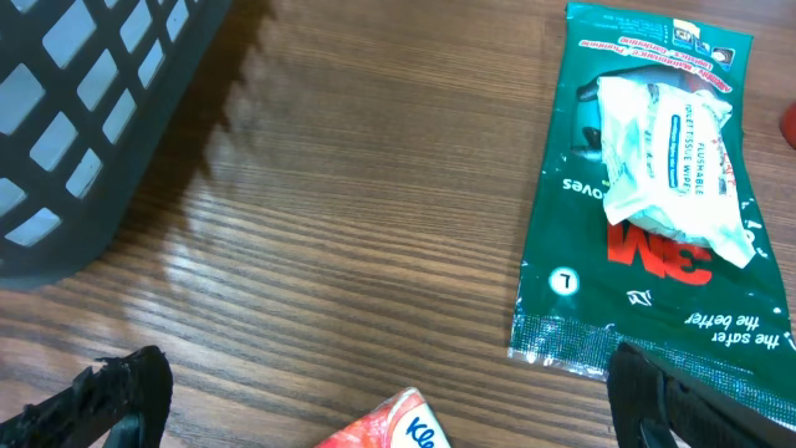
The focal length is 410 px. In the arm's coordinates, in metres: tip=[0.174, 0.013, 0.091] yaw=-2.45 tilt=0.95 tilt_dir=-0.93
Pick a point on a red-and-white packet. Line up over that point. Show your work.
Red-and-white packet: pixel (402, 424)
Where the gripper would land: (376, 402)
Gap right in the picture ≈ 0.011 m
Gap up in the picture ≈ -0.009 m
Picture right, in the arm's axes = (cos(yaw), sin(yaw)) = (cos(-2.45), sin(-2.45)) = (-0.770, -0.638)
Picture up, in the arm's axes = (-sin(yaw), cos(yaw)) = (0.638, -0.770)
Move = gap right * picture right + gap up * picture up = 0.011 * (-0.770, -0.638) + (-0.009) * (0.638, -0.770) = (-0.014, 0.000) m
Goal = tip + move = (0.174, 0.013) + (-0.014, 0.000) = (0.160, 0.013) m
Distance to move = sqrt((-0.014)^2 + 0.000^2) = 0.014 m
Lined up before the move (within 0.02 m)? 0.014 < 0.02, so yes
